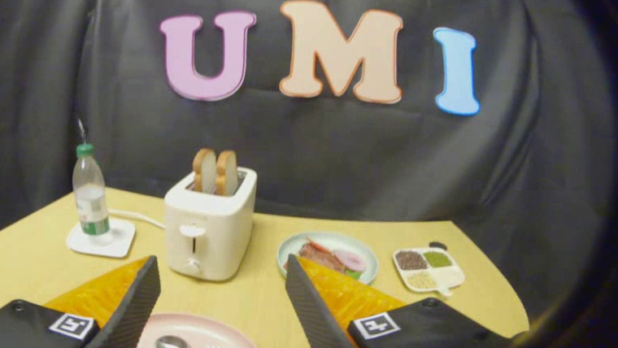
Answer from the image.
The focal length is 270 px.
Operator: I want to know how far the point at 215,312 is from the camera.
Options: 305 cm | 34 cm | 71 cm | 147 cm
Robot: 34 cm
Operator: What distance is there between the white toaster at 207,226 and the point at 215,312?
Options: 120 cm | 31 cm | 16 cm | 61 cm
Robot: 16 cm
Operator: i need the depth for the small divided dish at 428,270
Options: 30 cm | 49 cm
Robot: 49 cm
